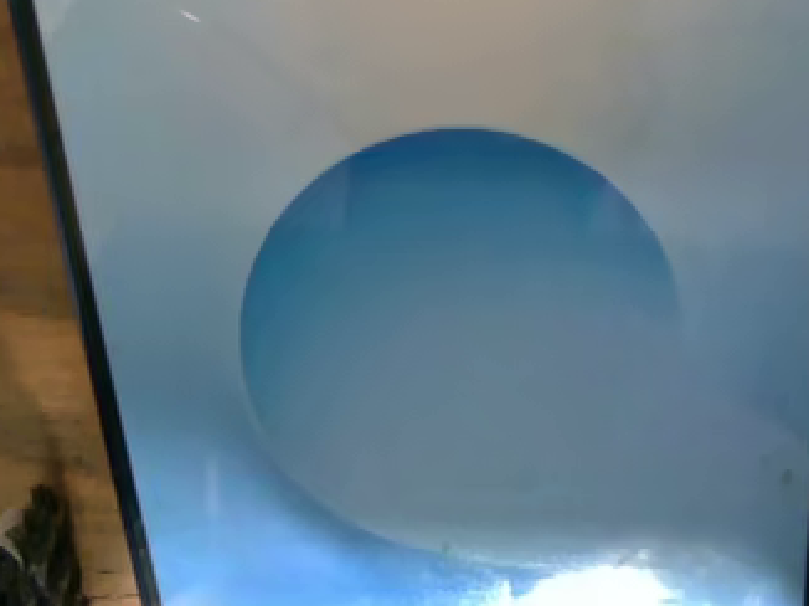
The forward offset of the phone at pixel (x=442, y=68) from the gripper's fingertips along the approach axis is 0.007 m.
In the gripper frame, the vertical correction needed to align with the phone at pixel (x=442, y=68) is 0.057 m up.
